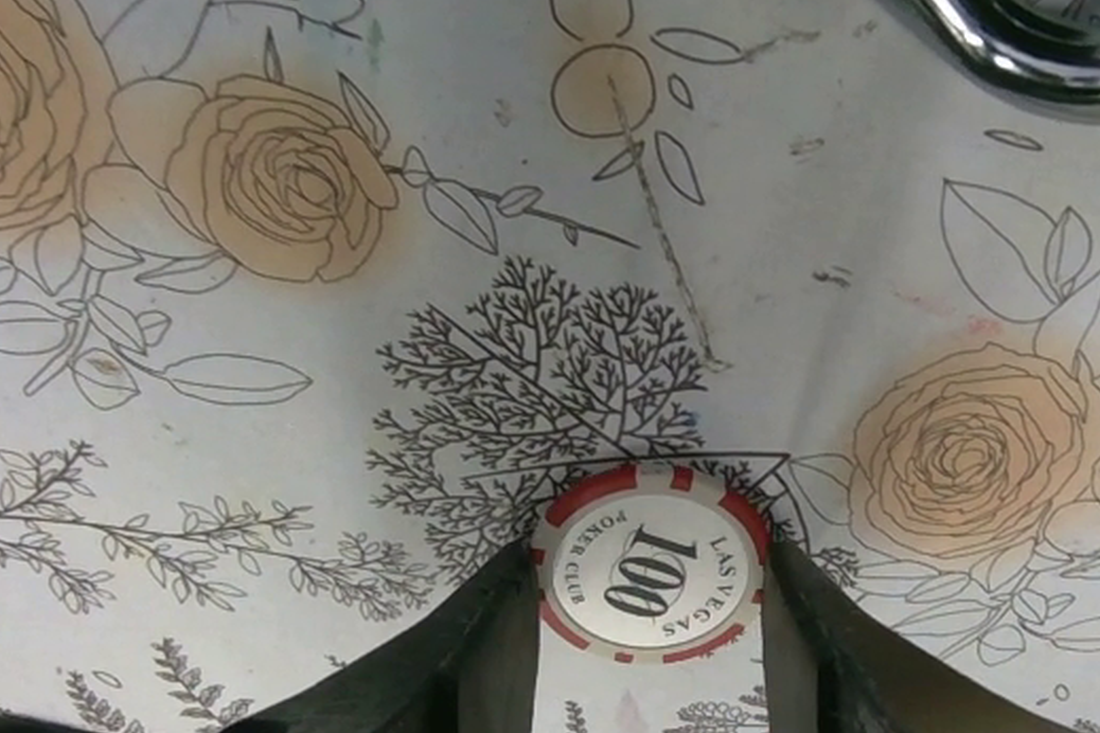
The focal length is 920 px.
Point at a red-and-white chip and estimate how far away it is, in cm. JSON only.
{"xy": [649, 537], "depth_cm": 14.0}
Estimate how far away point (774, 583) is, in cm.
14.0
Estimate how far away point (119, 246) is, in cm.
12.1
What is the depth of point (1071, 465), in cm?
14.4
